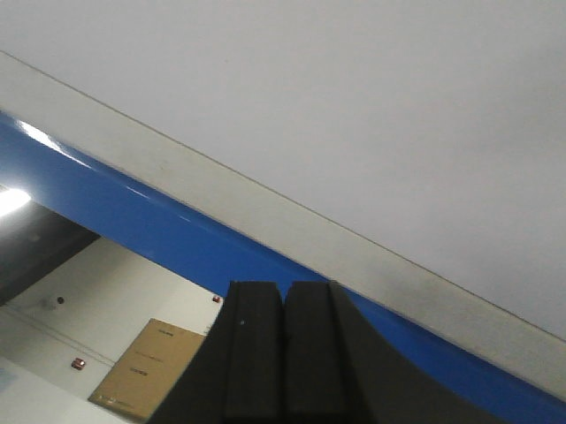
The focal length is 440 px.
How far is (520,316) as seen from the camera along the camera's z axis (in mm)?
203

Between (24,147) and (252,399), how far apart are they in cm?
20.8

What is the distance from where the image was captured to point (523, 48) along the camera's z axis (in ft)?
0.509

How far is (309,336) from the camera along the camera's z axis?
9.2 centimetres

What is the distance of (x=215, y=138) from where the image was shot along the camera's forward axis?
0.705 feet

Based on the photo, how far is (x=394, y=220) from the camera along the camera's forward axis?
0.216 meters

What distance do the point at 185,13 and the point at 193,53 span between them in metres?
0.016

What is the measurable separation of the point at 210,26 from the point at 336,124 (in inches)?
2.73

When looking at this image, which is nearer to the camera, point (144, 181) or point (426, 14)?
point (426, 14)

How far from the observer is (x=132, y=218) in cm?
23.3

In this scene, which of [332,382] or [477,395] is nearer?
[332,382]

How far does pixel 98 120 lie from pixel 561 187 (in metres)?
0.208

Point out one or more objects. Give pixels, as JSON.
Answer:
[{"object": "glossy blue band", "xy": [177, 235]}]

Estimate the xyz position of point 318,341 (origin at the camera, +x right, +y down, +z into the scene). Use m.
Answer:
(0.008, 0.030, 0.091)

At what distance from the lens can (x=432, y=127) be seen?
0.186m

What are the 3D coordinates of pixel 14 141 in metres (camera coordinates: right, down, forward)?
(-0.136, -0.029, 0.226)

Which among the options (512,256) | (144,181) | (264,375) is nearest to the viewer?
(264,375)

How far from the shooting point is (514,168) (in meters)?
0.178
